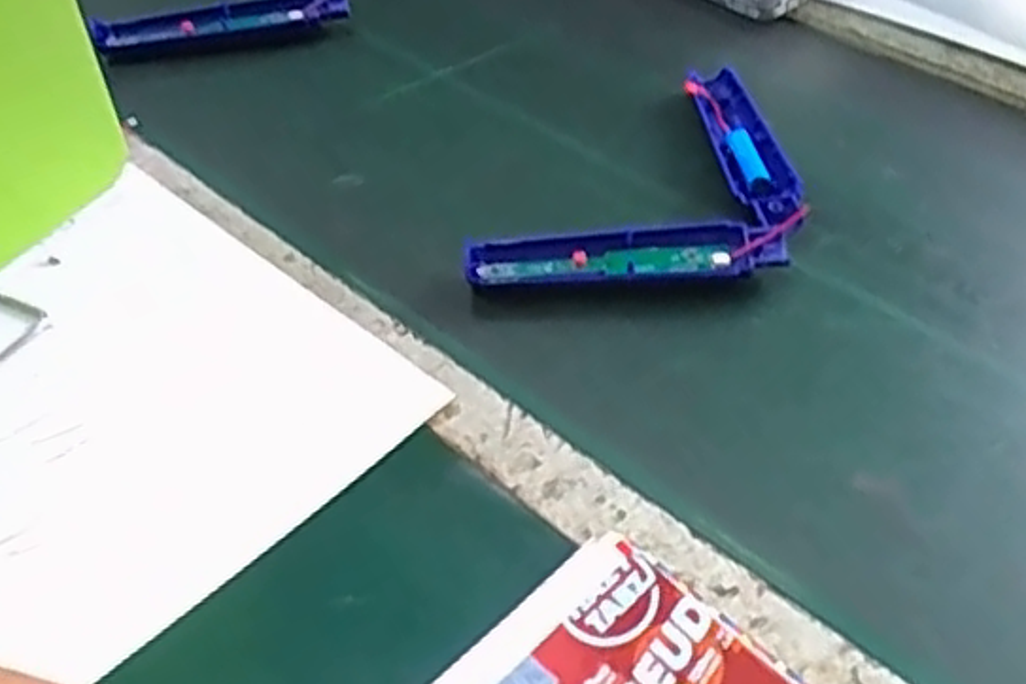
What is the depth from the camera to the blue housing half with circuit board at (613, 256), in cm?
59.5
